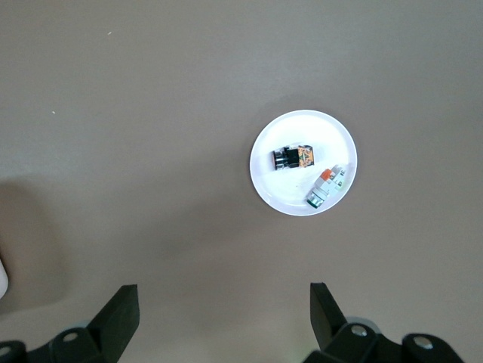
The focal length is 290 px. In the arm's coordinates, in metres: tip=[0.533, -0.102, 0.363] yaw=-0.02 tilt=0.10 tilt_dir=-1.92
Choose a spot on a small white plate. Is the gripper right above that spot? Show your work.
Small white plate: pixel (284, 188)
Going straight down, the gripper lands at: (241, 172)
Error right in the image ≈ 0.077 m
Error up in the image ≈ -0.029 m
Image right, in the arm's axes = (cos(yaw), sin(yaw)) = (cos(-0.02), sin(-0.02)) = (1.000, -0.020)
Image up, in the arm's axes = (-sin(yaw), cos(yaw)) = (0.020, 1.000)
Move = error right * image right + error up * image up = 0.077 * (1.000, -0.020) + (-0.029) * (0.020, 1.000) = (0.076, -0.031) m
New position = tip + move = (0.533, -0.102) + (0.076, -0.031) = (0.609, -0.133) m
Distance to move = sqrt(0.076^2 + (-0.031)^2) = 0.082 m
Lined up (within 0.02 m)? 0.082 >= 0.02, so no
